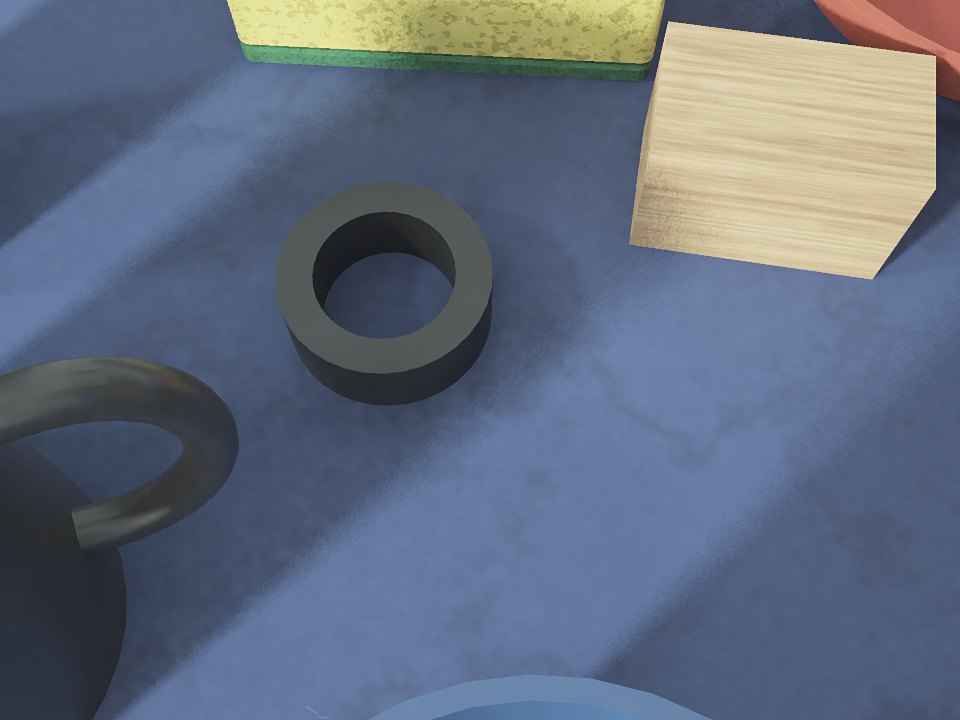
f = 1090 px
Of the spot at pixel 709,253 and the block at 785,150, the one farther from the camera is the spot at pixel 709,253.
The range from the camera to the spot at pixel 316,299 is twenty-four centimetres.
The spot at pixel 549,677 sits thirteen centimetres from the camera.
